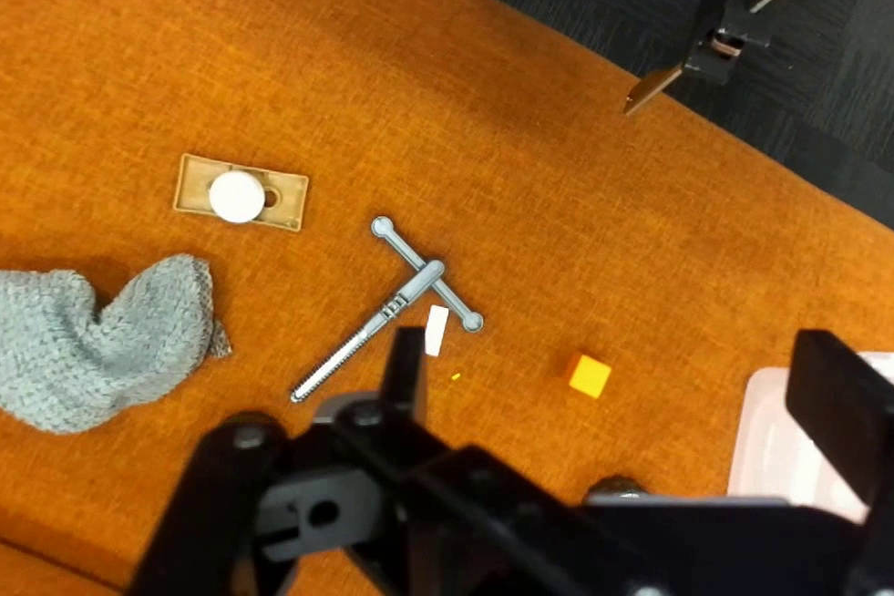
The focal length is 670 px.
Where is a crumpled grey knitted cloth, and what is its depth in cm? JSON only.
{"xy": [59, 351], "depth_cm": 43.7}
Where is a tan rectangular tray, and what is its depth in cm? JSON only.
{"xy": [292, 211], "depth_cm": 52.1}
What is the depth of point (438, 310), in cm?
51.6
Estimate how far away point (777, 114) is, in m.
1.06
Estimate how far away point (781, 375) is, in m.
0.50
